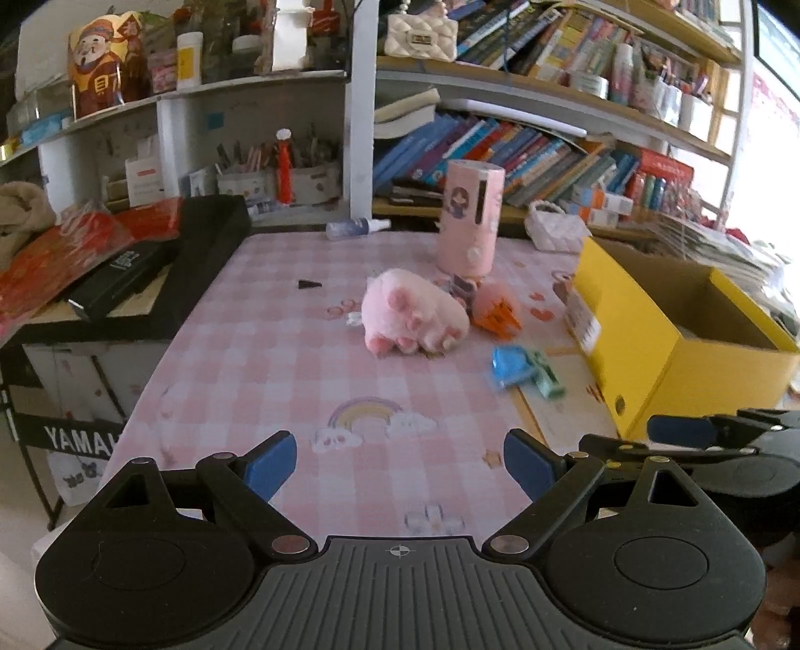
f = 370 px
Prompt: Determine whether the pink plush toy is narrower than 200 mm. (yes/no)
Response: yes

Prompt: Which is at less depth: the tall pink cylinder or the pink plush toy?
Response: the pink plush toy

